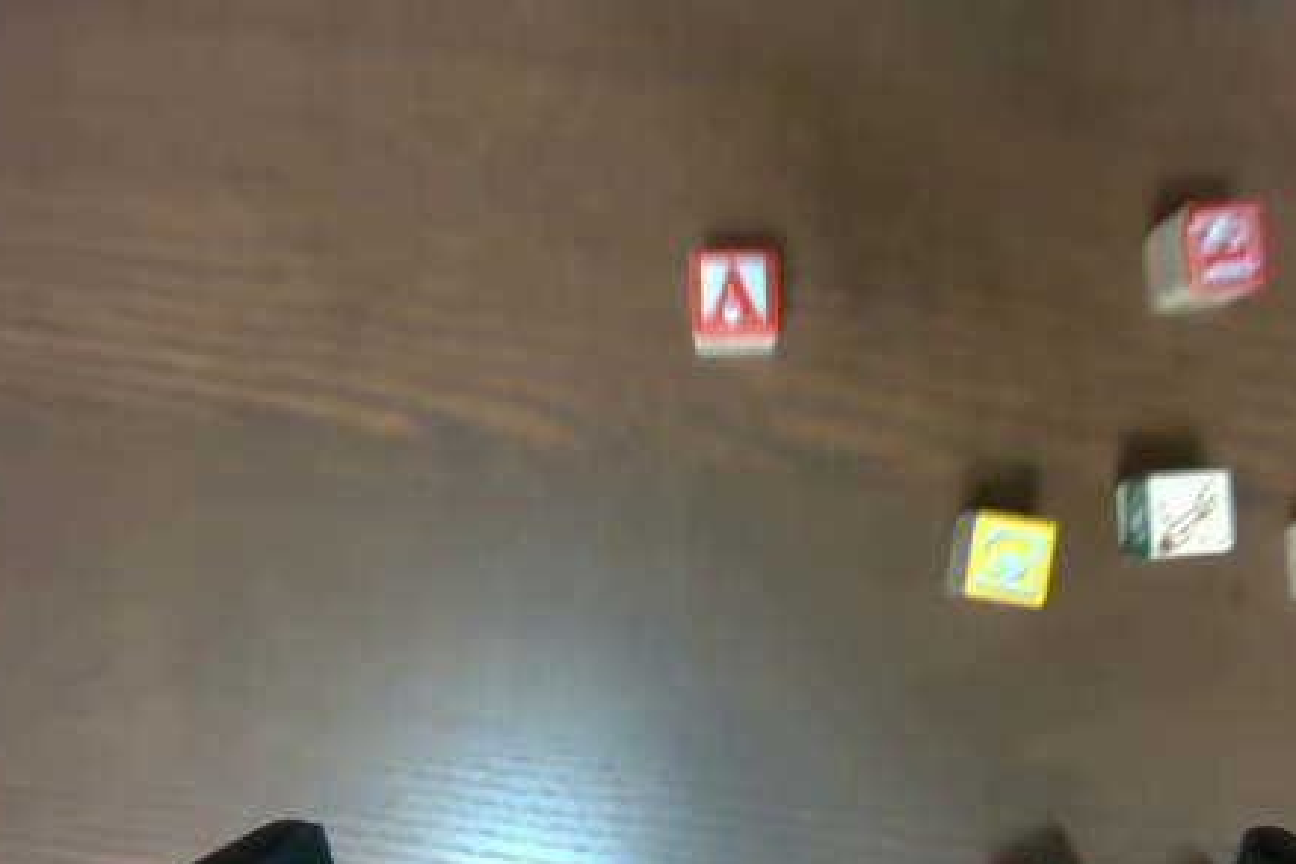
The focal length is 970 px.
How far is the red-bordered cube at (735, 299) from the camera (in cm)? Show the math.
Physical span ≈ 3.7 cm
Edges: (735, 247), (735, 353)
Apparent span = 353 - 247 = 106 px
Depth = focal length · physical span / apparent span = 970 · 3.7 / 106 = 33.9 cm
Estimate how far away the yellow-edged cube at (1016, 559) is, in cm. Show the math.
Physical span ≈ 3.4 cm
Edges: (955, 549), (1051, 565)
Apparent span = √((1051 - 955)² + (565 - 549)²) = 97 px
Depth = focal length · physical span / apparent span = 970 · 3.4 / 97 = 34.0 cm
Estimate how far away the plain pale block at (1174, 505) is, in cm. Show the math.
Physical span ≈ 3.1 cm
Edges: (1172, 471), (1178, 557)
Apparent span = √((1178 - 1172)² + (557 - 471)²) = 86 px
Depth = focal length · physical span / apparent span = 970 · 3.1 / 86 = 35.0 cm
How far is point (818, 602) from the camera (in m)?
0.369
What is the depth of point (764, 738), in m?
0.369
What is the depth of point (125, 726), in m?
0.357
